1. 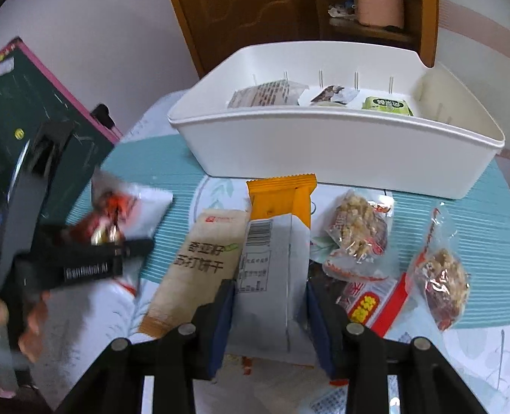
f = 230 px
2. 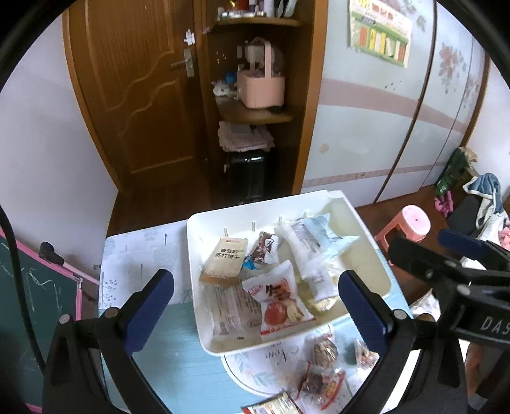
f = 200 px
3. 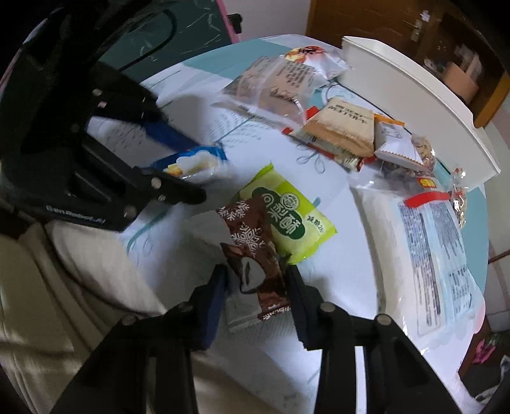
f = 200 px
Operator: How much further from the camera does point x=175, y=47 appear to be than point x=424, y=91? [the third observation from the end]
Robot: About 89.3 centimetres.
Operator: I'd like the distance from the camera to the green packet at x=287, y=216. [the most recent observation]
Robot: About 12.7 centimetres.
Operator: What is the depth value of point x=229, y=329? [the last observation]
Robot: About 10.9 centimetres.
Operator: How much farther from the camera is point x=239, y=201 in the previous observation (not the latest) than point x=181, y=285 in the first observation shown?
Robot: 115.9 centimetres.
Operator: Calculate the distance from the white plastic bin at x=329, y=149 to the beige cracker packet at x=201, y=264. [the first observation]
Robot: About 13.6 centimetres.
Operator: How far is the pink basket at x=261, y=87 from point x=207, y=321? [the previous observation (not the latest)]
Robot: About 82.5 centimetres.
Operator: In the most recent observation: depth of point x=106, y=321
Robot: About 10.6 centimetres.
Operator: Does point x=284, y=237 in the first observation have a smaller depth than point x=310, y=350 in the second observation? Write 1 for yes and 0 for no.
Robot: 1
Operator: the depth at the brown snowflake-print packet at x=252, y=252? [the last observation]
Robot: About 11.1 centimetres.
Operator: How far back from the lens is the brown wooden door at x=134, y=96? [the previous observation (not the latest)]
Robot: About 90.1 centimetres.
